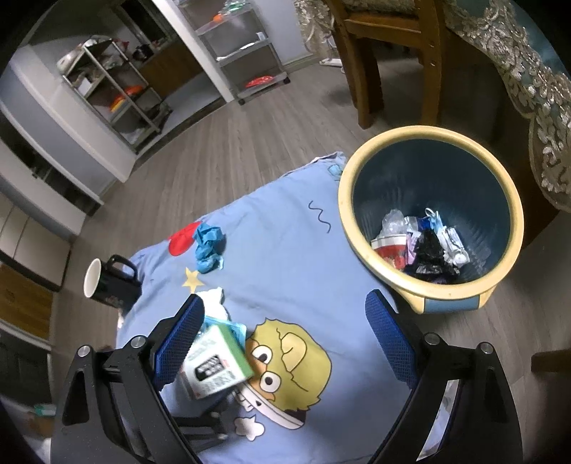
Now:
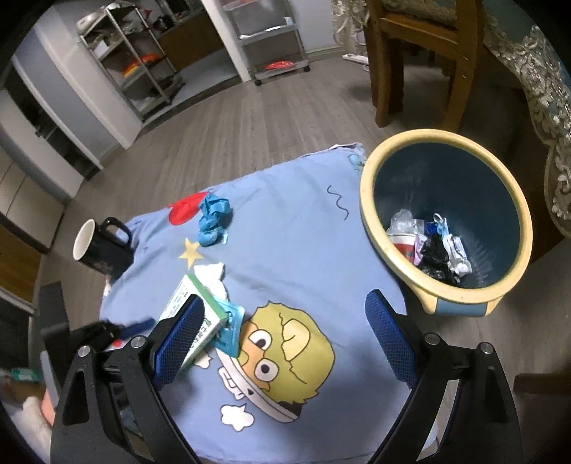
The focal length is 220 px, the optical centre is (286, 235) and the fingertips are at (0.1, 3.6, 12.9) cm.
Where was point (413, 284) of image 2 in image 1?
[398, 287]
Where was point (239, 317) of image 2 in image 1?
[242, 335]
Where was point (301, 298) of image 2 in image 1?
[294, 313]
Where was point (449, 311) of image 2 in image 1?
[440, 309]
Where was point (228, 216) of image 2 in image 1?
[221, 242]
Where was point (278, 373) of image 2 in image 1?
[281, 383]
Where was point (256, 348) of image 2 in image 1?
[259, 363]
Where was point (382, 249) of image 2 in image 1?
[364, 257]
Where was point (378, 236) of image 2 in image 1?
[359, 246]
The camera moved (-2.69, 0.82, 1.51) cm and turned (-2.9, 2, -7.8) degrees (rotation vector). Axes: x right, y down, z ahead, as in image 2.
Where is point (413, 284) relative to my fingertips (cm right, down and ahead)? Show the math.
Match in image 1: (398, 287)
Lens distortion: too large to triangulate
Depth by eye: about 18.6 cm
Right of the camera: about 12.4 cm
Down from the camera: about 4.7 cm
From the fingertips = (right, down, depth) - fingertips = (12.4, 4.7, 18.6) - (0.1, 3.6, 12.9) = (12.3, 1.1, 5.7) cm
Between the fingers? no
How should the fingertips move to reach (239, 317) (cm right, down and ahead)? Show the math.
Match in image 1: (242, 335)
Lens distortion: too large to triangulate
Depth by eye: about 22.7 cm
Right of the camera: about -5.2 cm
Down from the camera: about 9.0 cm
From the fingertips = (right, down, depth) - fingertips = (-5.2, 9.0, 22.7) - (0.1, 3.6, 12.9) = (-5.3, 5.4, 9.8) cm
Between the fingers? no
